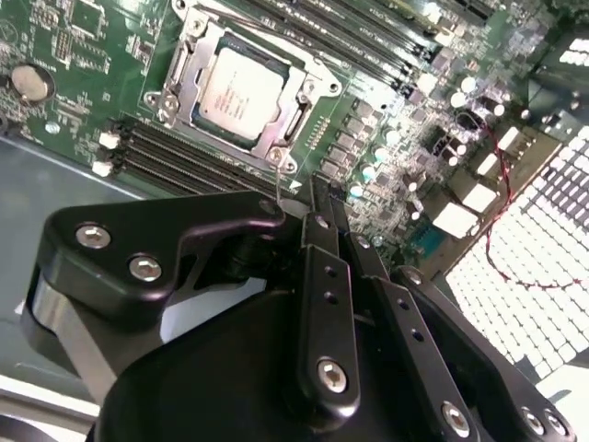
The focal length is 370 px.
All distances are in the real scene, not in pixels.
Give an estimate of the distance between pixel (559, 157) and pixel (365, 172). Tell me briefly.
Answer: 10.2 centimeters or so.
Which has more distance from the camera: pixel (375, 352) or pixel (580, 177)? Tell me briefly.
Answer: Pixel (580, 177), I'd say.
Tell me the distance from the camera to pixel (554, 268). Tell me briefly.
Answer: Somewhere near 16.6 centimeters.
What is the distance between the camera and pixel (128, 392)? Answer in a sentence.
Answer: The depth is 5.4 centimeters.
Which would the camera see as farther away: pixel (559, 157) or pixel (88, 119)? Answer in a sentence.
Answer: Pixel (88, 119) is the farther one.
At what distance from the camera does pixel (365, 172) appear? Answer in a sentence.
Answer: Pixel (365, 172) sits about 22.9 centimeters away.
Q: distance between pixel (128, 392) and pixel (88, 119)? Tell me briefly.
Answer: About 22.0 centimeters apart.
